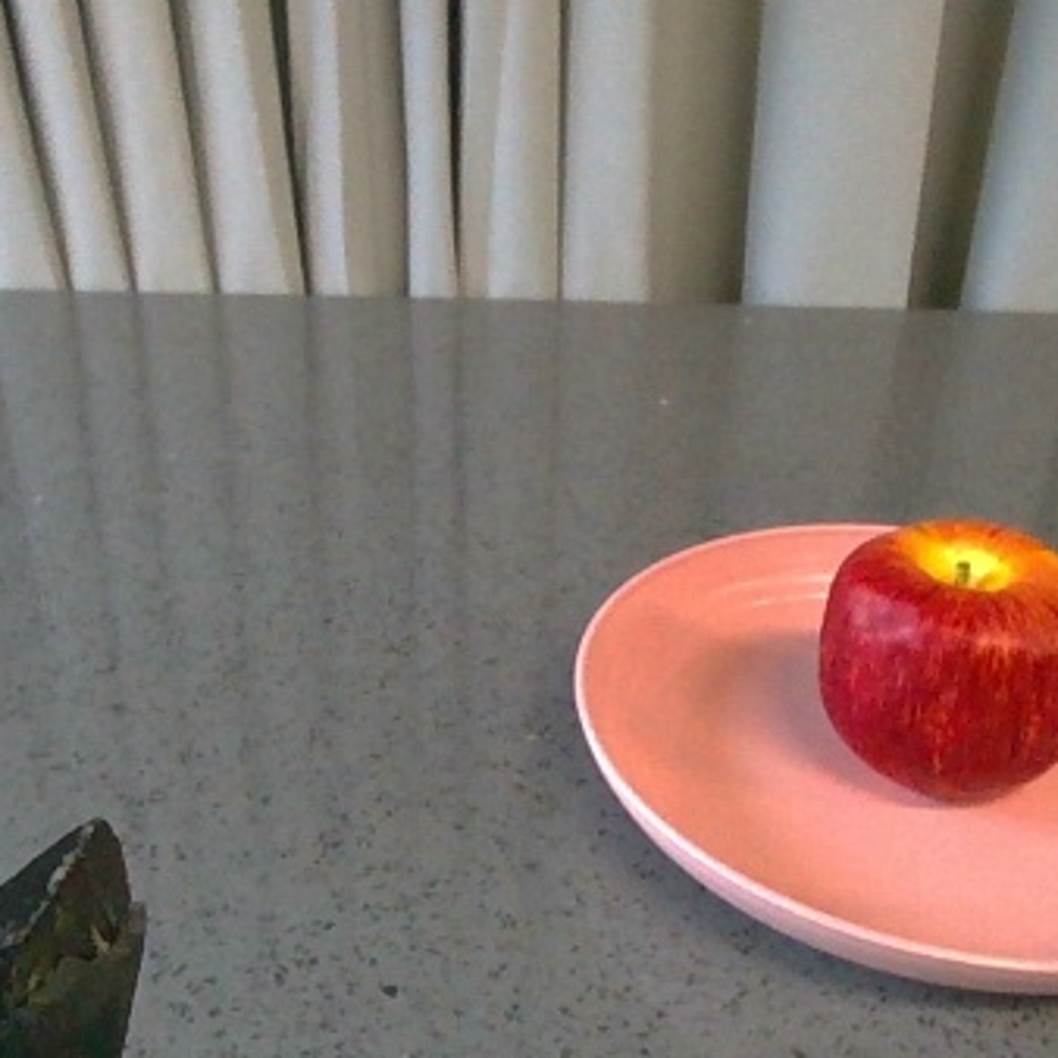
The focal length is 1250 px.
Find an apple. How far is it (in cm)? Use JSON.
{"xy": [962, 621], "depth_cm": 30.4}
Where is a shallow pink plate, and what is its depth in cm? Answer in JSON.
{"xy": [1037, 887], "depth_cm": 31.4}
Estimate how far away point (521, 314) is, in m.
0.722
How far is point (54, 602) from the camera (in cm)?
43.6
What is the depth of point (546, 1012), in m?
0.281
